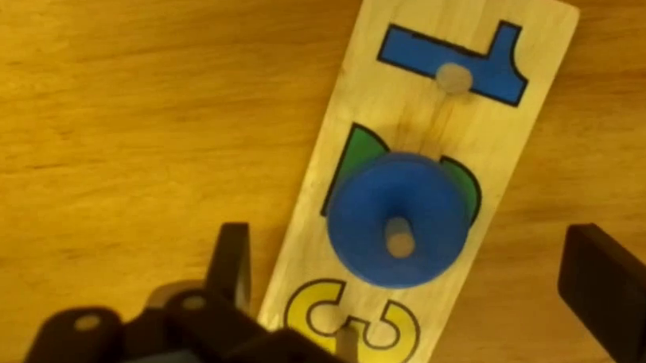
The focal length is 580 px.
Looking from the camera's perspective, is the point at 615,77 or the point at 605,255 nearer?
the point at 605,255

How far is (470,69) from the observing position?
6.45 inches

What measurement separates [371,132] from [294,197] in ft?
0.11

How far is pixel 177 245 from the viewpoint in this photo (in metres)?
0.19

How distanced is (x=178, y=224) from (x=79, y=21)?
6.8 cm

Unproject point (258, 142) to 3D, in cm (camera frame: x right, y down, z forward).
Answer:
(-2.0, -1.2, 17.8)

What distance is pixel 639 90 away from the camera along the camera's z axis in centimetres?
16.9

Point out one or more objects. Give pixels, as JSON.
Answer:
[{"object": "smaller blue ring", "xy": [363, 209]}]

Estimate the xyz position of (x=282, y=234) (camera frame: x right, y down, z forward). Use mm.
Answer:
(-13, 17, 187)

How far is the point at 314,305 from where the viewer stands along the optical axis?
7.49 inches

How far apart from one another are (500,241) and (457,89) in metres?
0.05

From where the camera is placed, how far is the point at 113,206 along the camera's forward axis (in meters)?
0.19

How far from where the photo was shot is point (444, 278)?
18.4 centimetres

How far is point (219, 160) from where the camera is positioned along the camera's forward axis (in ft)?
0.59

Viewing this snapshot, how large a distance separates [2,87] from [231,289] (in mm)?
108

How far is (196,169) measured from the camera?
0.18m

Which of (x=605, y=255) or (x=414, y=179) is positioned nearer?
(x=605, y=255)

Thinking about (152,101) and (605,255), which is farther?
(152,101)
